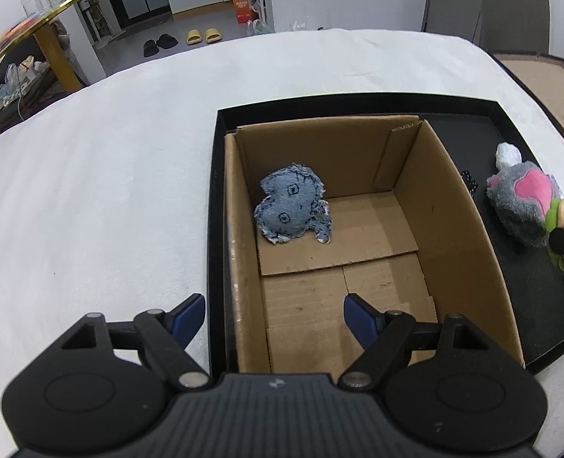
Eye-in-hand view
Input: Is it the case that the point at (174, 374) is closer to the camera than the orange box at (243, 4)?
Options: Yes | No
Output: Yes
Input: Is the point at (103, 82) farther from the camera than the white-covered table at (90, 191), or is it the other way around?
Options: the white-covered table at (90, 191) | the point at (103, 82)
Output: the point at (103, 82)
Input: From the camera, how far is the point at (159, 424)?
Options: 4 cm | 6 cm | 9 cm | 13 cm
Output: 4 cm
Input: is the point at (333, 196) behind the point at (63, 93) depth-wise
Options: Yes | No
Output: No
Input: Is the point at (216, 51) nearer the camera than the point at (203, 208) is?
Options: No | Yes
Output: No
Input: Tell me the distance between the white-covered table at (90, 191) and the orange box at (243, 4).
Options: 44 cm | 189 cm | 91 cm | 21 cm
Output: 189 cm
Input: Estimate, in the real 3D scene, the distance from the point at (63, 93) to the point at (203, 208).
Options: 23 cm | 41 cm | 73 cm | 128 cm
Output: 128 cm
